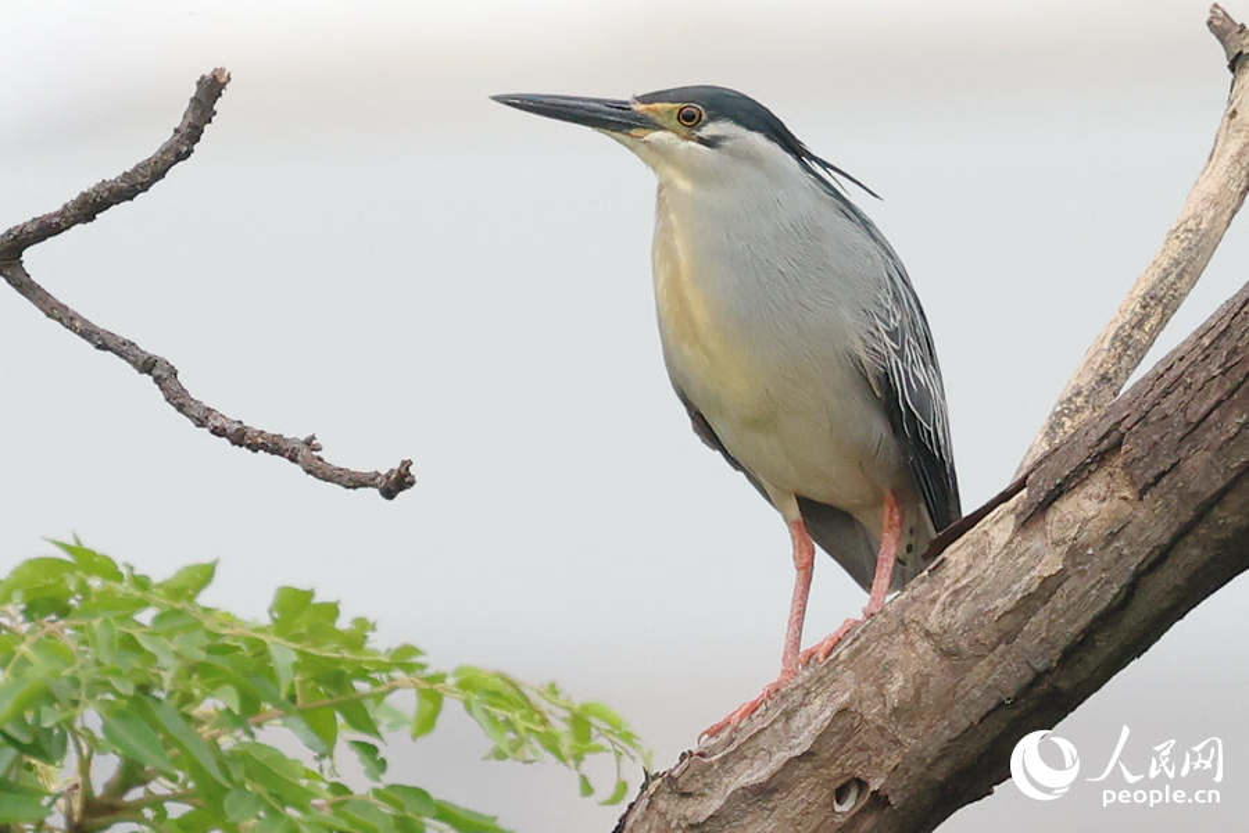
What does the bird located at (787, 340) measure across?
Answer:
9 centimetres
